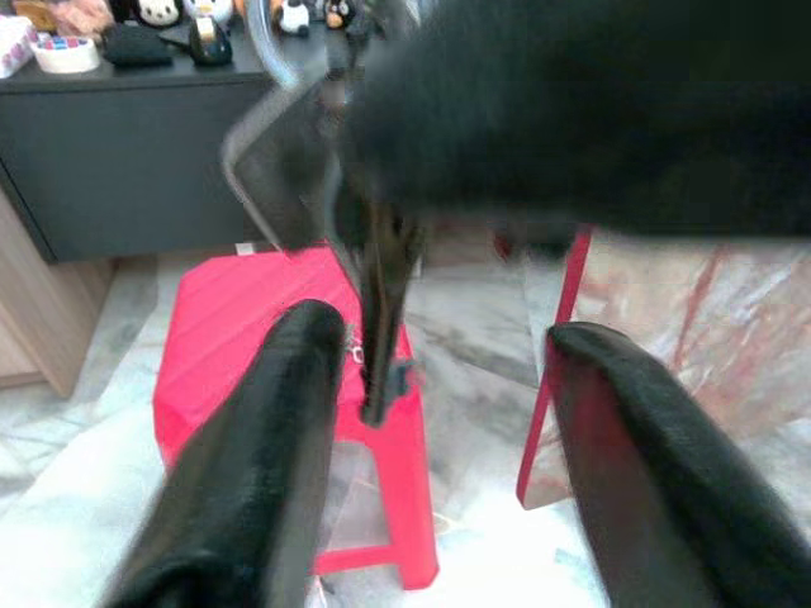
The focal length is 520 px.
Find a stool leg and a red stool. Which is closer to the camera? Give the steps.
Stool leg: at (398, 450), depth ~ 51.8 cm
Red stool: at (232, 298), depth ~ 64.6 cm
Compare the depths: 51.8 < 64.6
Closer to the camera: stool leg
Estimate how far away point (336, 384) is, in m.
0.094
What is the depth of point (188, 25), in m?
0.987
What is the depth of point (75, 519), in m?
0.870
